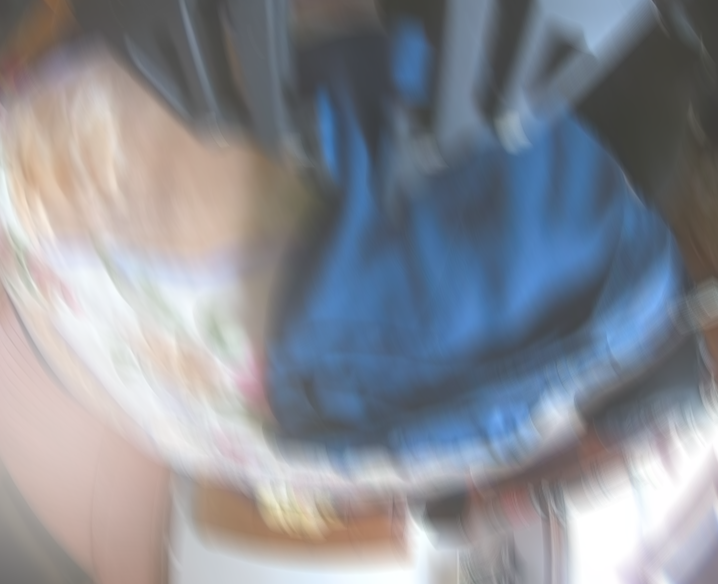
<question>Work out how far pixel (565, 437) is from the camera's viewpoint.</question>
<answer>about 1013 mm</answer>
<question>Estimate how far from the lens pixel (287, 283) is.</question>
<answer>about 162 mm</answer>
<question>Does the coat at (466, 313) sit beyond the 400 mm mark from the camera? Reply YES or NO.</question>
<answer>NO</answer>
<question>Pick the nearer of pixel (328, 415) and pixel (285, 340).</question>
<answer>pixel (285, 340)</answer>
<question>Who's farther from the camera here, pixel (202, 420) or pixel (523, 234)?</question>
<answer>pixel (202, 420)</answer>
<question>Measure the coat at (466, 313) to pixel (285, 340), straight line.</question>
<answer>about 123 mm</answer>
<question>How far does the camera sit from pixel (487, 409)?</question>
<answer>about 271 mm</answer>
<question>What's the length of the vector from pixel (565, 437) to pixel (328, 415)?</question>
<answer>about 1555 mm</answer>
